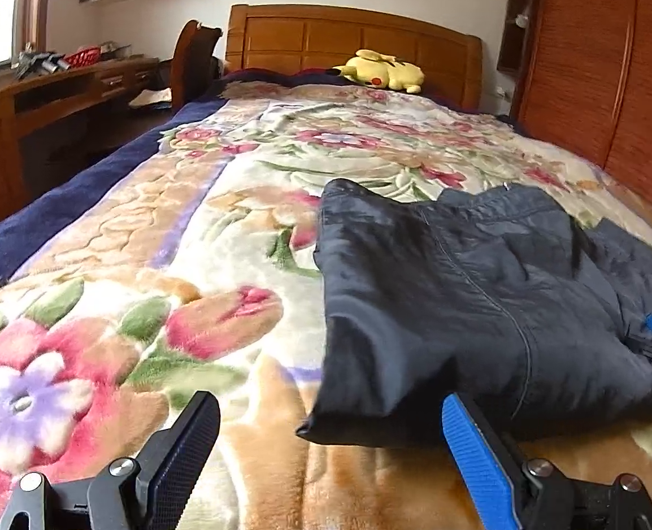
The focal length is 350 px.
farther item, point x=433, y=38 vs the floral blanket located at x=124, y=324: Point x=433, y=38.
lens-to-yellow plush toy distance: 1496 mm.
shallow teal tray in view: No.
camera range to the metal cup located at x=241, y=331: No metal cup visible.
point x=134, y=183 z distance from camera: 445 mm.
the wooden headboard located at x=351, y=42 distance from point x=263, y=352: 1876 mm.
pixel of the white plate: Not in view.
